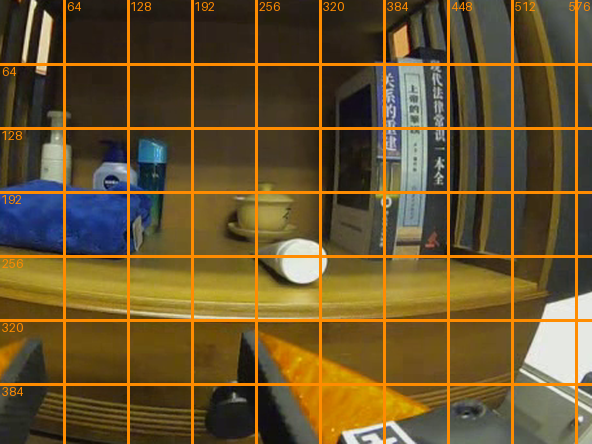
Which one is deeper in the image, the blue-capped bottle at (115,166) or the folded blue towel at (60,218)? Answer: The blue-capped bottle.
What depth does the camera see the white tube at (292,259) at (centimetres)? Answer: 33.1 centimeters.
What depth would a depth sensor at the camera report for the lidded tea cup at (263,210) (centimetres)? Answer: 54.7 centimeters.
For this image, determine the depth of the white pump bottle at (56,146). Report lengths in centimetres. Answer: 50.9 centimeters.
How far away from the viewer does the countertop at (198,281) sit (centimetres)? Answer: 33.0 centimeters.
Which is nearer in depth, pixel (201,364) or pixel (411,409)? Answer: Pixel (411,409).
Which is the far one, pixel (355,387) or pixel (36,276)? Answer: Pixel (36,276).
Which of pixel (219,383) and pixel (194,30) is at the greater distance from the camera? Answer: Pixel (194,30).
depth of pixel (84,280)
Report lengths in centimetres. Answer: 28.1 centimeters.
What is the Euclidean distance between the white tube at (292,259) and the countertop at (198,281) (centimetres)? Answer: 7.6 centimeters.
